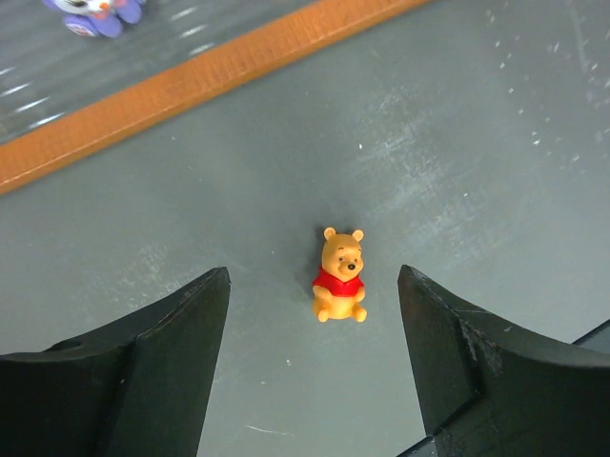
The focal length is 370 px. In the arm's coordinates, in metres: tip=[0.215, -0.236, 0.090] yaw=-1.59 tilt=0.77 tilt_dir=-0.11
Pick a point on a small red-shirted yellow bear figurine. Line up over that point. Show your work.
Small red-shirted yellow bear figurine: at (340, 276)
Going straight down, the gripper lands at: (302, 246)
Gap right in the image ≈ 0.020 m
Gap up in the image ≈ -0.015 m
Image right, in the arm's axes = (cos(yaw), sin(yaw)) = (cos(-1.59), sin(-1.59)) = (-0.019, -1.000)
Image up, in the arm's axes = (-sin(yaw), cos(yaw)) = (1.000, -0.019)
Move = gap right × image right + gap up × image up = 0.020 × (-0.019, -1.000) + (-0.015) × (1.000, -0.019) = (-0.015, -0.020) m
New position = tip + move = (0.215, -0.236) + (-0.015, -0.020) = (0.200, -0.256) m
Length of the move = √((-0.015)² + (-0.020)²) = 0.025 m
Already lined up (within 0.02 m)? 0.025 ≥ 0.02, so no
